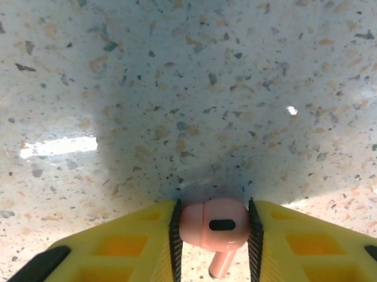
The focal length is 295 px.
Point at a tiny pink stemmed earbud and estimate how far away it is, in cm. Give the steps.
Position in the image: (213, 225)
Edges: (199, 246), (247, 209)
Size in pixels = √((247 - 199)² + (246 - 209)²) = 61 px
True size ≈ 1.8 cm
Depth = focal length · true size / size in pixels = 295 · 1.8 / 61 = 8.7 cm
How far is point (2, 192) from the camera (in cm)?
8.2
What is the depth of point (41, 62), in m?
0.069
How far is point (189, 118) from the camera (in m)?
0.080
